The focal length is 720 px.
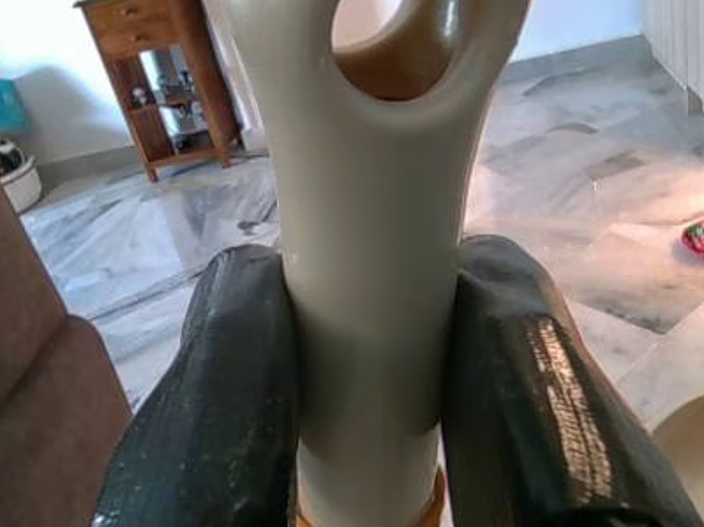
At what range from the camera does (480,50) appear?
0.067 meters

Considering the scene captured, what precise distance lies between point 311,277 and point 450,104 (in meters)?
0.024

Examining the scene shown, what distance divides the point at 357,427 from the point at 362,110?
0.138 ft

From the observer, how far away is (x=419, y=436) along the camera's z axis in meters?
0.094

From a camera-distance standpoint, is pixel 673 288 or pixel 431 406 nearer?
pixel 431 406

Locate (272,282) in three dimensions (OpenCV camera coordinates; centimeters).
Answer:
(-0.9, 0.2, 8.3)

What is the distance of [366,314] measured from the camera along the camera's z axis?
0.259 feet

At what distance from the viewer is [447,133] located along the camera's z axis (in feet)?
0.225

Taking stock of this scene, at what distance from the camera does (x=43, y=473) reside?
31.56 inches

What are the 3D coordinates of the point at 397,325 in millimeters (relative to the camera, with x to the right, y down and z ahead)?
(5, 7, 81)

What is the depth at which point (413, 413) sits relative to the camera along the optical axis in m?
0.091

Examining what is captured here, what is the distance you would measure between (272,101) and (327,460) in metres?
0.049

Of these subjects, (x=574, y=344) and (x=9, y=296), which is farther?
(x=9, y=296)

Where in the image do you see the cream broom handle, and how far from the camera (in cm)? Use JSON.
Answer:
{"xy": [371, 177], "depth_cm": 6.8}

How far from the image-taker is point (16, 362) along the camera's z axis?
796 millimetres

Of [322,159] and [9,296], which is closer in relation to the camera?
[322,159]

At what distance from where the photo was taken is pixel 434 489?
0.350 feet
